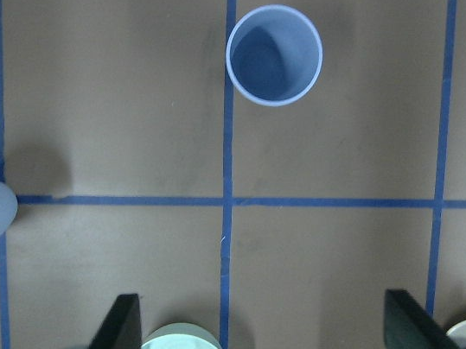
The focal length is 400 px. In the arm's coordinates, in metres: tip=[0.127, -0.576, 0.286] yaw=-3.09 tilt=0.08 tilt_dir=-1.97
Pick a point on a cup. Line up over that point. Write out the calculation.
Cup: at (275, 45)
Spot straight below the gripper: (233, 197)
Offset right in the picture ≈ 0.045 m
Offset up in the picture ≈ 0.158 m
Picture right, in the arm's axes = (cos(yaw), sin(yaw)) = (cos(-3.09), sin(-3.09)) = (-0.999, -0.052)
Picture up, in the arm's axes = (-sin(yaw), cos(yaw)) = (0.052, -0.999)
Move = offset right × picture right + offset up × picture up = 0.045 × (-0.999, -0.052) + 0.158 × (0.052, -0.999) = (-0.037, -0.160) m
Goal = tip + move = (0.127, -0.576) + (-0.037, -0.160) = (0.090, -0.736) m
Distance to move = √((-0.037)² + (-0.160)²) = 0.164 m
Lined up already (within 0.02 m)? 0.164 ≥ 0.02, so no
